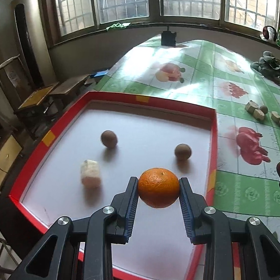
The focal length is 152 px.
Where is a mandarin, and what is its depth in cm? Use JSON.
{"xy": [158, 187], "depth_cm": 10.3}
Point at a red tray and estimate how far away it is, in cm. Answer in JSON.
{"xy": [213, 143], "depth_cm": 20.7}
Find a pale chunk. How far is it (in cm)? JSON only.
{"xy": [91, 173], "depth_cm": 16.5}
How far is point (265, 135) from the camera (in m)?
0.24
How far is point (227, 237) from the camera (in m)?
0.06
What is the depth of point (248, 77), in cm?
42.3
